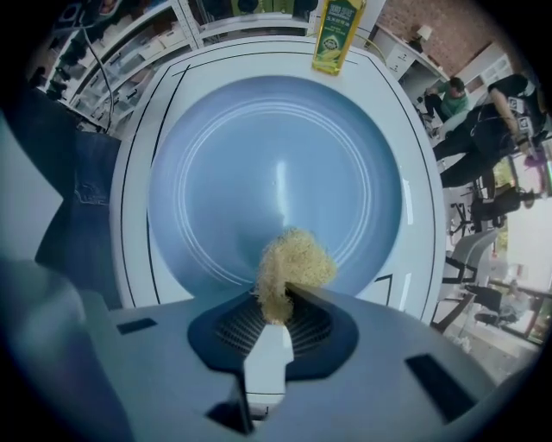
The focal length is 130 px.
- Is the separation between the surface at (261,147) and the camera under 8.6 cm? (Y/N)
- N
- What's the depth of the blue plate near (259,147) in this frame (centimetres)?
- 13.2 cm
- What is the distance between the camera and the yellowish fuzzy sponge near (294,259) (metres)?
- 0.109 m
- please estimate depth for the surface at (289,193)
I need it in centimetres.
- 12.9 cm
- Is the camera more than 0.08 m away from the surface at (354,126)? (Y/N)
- Y
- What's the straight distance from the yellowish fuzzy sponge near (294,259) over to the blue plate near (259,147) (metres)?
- 0.120 m
